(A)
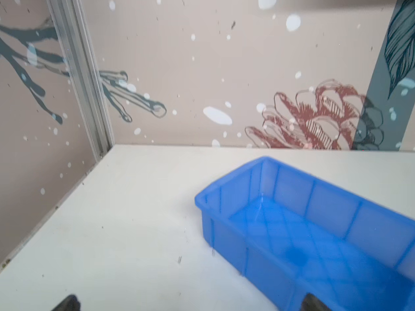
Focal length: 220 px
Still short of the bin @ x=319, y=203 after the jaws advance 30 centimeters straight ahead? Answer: no
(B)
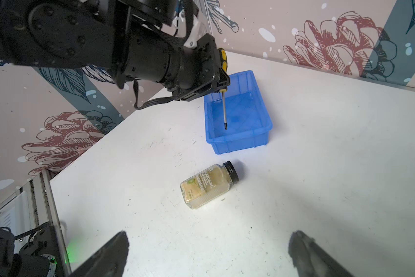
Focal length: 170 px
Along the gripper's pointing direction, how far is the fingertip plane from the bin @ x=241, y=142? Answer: 25.0 centimeters
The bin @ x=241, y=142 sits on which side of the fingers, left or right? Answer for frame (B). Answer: right
